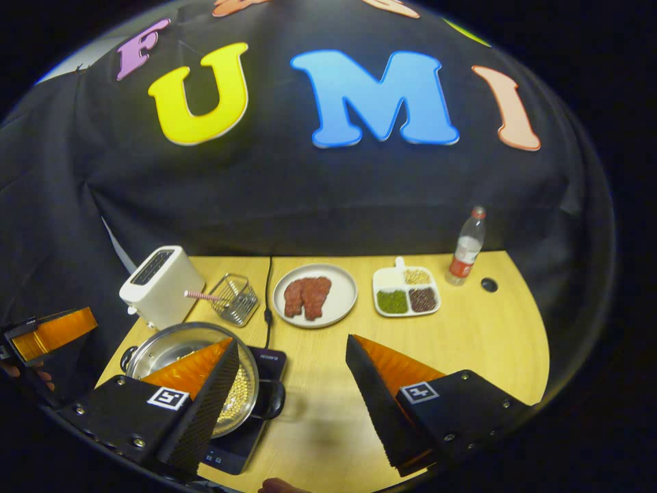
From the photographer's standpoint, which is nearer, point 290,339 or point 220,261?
point 290,339

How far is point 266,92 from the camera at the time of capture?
1.059 ft

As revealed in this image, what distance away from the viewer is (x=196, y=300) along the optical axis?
0.478 m

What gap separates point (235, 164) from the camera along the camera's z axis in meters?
0.435

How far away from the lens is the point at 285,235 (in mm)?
574

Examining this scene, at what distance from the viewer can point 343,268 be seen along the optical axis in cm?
51.7

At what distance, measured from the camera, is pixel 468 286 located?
46.9 centimetres

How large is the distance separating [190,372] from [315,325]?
0.327m

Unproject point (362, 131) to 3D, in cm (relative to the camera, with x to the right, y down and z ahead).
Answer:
(7.9, -25.7, 38.1)

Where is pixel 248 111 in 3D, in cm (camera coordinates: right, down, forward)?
(-14.6, -31.8, 35.0)

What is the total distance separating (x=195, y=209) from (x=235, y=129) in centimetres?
28.3

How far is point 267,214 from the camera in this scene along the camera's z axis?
0.534 m

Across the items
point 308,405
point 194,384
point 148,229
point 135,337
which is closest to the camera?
point 194,384

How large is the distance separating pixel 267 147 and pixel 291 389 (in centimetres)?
52.5

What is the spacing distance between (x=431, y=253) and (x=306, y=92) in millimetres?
544

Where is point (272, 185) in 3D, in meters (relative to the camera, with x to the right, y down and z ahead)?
(-0.125, -0.161, 0.479)

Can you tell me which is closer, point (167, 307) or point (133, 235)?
point (167, 307)

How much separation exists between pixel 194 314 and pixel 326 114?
594 millimetres

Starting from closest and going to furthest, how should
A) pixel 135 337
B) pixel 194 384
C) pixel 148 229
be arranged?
pixel 194 384, pixel 135 337, pixel 148 229

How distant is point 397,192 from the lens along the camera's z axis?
474 millimetres

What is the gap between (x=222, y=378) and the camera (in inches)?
3.34

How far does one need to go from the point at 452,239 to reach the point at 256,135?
0.570m
